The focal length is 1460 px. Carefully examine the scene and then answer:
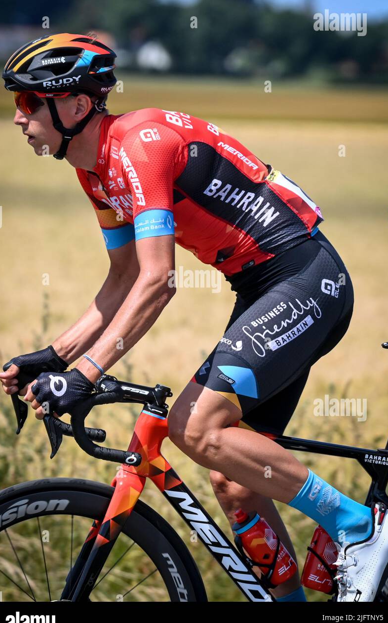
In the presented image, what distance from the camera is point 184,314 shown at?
2188 cm

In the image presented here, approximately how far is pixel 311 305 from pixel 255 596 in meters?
1.17

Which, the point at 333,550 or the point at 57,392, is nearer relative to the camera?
the point at 57,392

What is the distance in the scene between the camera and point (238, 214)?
5.79 m

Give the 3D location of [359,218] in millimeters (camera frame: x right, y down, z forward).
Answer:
(4601, -2600, 40609)

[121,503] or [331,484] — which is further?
[331,484]

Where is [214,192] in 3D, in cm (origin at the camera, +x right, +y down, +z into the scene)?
(8, -46, 570)

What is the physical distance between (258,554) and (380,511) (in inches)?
22.7

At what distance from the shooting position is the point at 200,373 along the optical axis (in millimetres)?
5521

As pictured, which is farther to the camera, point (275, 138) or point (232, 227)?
point (275, 138)

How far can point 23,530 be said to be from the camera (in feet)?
24.7

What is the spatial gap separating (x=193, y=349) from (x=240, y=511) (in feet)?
37.4

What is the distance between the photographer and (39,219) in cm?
3808

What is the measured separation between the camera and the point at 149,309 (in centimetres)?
513

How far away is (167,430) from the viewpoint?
5511 millimetres

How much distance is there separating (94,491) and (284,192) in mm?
1467

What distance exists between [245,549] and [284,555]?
163mm

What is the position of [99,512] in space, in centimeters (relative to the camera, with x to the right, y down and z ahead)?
(-35, 75, 545)

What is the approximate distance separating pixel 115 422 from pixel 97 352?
527cm

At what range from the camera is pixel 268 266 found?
5827 mm

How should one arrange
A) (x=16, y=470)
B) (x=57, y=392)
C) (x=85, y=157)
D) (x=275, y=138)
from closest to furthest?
(x=57, y=392) < (x=85, y=157) < (x=16, y=470) < (x=275, y=138)

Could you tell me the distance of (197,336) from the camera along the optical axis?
19.3 m

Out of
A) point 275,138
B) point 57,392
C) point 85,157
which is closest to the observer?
point 57,392
